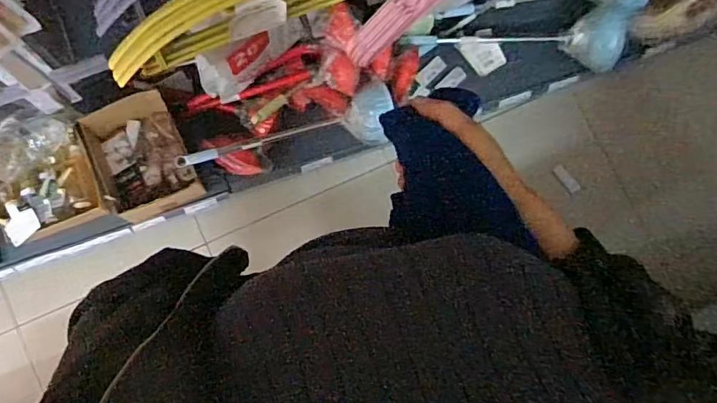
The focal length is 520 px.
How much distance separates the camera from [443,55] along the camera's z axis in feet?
4.76

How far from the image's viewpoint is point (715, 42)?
1.48 m

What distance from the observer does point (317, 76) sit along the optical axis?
4.176 ft

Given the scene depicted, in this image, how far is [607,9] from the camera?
4.518 ft

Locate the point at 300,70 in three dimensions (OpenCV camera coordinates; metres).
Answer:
(-0.149, -0.325, 1.288)

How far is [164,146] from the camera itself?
4.124 feet

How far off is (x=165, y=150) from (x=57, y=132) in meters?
0.26

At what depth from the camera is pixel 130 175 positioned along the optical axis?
1232 millimetres

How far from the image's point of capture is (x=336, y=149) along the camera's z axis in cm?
139.4

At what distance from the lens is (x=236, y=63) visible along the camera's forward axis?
1.07 m

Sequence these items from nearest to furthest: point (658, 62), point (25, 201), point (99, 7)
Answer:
point (99, 7), point (25, 201), point (658, 62)

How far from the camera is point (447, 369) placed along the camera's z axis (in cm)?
43.7

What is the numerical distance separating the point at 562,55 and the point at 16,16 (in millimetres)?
1336

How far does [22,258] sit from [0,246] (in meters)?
0.06

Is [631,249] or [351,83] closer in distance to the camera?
[351,83]

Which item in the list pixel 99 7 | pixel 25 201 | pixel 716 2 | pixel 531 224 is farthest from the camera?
pixel 716 2

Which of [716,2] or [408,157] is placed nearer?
[408,157]

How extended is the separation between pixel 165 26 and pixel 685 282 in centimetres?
148.0

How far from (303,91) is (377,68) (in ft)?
0.63

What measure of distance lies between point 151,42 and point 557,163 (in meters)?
1.33

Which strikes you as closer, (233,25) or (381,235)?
(381,235)

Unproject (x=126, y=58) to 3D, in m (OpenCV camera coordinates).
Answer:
(-0.303, -0.187, 0.640)

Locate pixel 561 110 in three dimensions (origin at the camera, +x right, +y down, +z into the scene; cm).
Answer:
(56.2, -25.8, 159.7)
